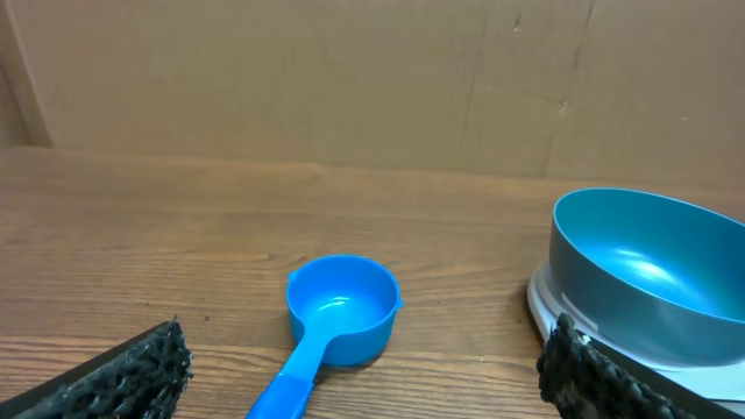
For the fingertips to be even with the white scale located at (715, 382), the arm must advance 11.8 cm.
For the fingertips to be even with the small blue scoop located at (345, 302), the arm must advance 19.2 cm.
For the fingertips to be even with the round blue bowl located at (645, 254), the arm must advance 22.7 cm.
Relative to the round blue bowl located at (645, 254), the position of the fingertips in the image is lower.
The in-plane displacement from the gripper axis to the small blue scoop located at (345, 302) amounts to 2.5 cm left and 14.7 cm down.
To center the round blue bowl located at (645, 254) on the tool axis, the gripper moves 25.5 cm right and 12.0 cm down.
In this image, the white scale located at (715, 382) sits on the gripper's right.
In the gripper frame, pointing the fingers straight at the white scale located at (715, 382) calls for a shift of 24.6 cm right and 15.8 cm down.
